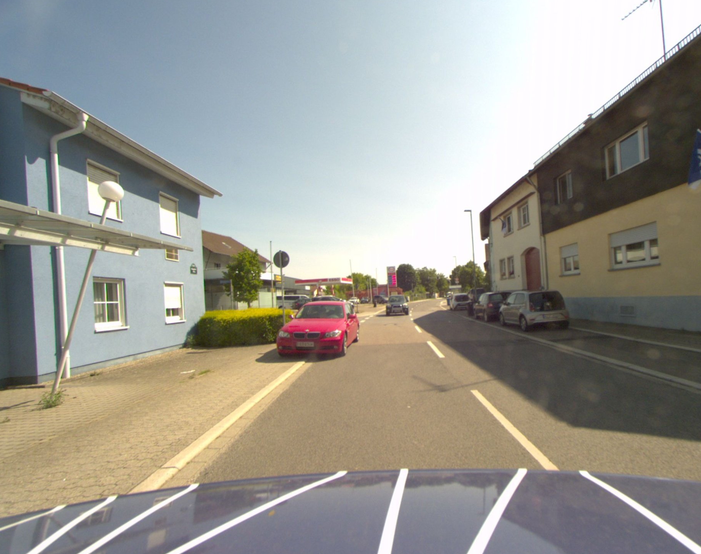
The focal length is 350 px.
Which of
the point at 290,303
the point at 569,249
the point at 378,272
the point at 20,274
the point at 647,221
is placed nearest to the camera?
the point at 20,274

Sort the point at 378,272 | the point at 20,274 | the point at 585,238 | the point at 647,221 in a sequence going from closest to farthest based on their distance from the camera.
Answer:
1. the point at 20,274
2. the point at 647,221
3. the point at 585,238
4. the point at 378,272

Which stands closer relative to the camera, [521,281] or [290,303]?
[521,281]

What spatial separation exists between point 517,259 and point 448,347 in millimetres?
12290

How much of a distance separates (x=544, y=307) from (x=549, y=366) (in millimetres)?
4992

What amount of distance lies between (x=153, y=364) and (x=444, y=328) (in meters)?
11.7

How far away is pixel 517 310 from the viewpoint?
40.6ft

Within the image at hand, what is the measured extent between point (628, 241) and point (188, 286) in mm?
15166

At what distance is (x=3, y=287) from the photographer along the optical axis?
7.85m

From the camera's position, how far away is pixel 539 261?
694 inches

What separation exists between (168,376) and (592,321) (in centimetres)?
1426

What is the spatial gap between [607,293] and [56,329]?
52.3 ft

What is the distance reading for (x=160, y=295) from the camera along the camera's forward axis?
452 inches

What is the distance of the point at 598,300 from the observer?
482 inches

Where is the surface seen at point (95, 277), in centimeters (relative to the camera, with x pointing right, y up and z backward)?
(-582, -7, -931)

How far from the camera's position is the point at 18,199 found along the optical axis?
7900 mm

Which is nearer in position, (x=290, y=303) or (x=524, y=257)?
(x=524, y=257)

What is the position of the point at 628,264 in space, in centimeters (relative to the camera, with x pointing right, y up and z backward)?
(971, 44, -1083)

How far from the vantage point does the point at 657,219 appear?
30.7ft

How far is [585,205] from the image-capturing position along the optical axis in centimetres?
1280

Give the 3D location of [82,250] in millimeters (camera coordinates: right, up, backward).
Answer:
(-4206, 398, -6432)

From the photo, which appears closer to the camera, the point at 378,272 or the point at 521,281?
the point at 521,281

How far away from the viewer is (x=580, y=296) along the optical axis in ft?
44.1
